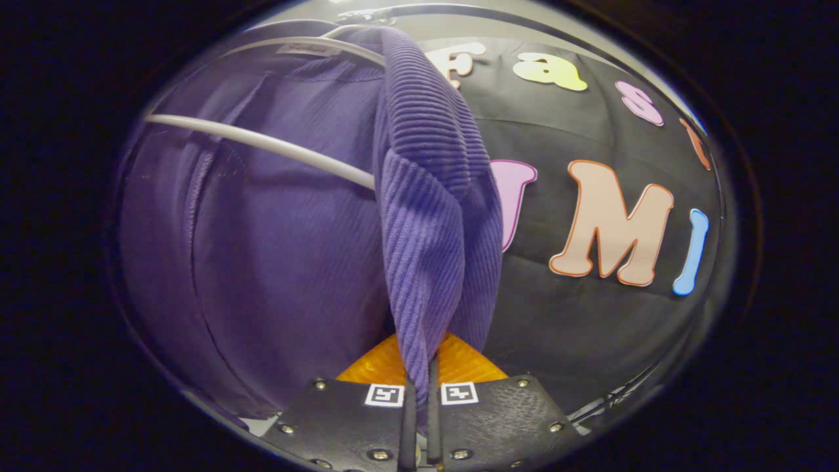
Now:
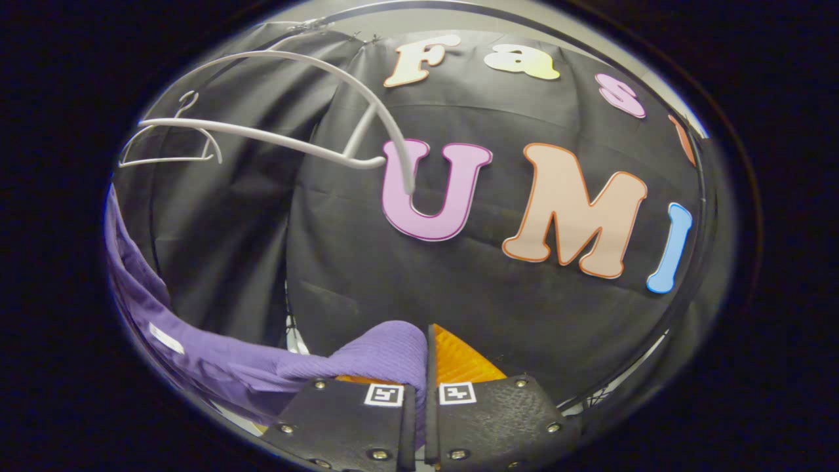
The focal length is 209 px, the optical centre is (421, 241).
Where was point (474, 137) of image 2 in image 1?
[517, 154]
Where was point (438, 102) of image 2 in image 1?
[476, 115]
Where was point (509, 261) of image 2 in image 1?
[554, 277]
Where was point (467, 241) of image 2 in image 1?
[513, 259]
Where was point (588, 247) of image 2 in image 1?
[625, 259]
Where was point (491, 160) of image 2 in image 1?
[536, 177]
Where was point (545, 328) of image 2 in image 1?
[584, 337]
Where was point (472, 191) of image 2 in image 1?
[518, 209]
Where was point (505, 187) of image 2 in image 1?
[551, 204]
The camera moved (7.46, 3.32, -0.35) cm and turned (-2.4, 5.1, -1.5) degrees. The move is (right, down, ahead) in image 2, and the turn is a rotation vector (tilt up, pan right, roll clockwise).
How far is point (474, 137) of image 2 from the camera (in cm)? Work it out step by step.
In image 1: (517, 154)
Lens distortion: too large to triangulate
Depth ~ 45.3 cm
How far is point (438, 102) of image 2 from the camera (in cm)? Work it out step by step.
In image 1: (476, 115)
Lens distortion: too large to triangulate
Depth ~ 47.5 cm
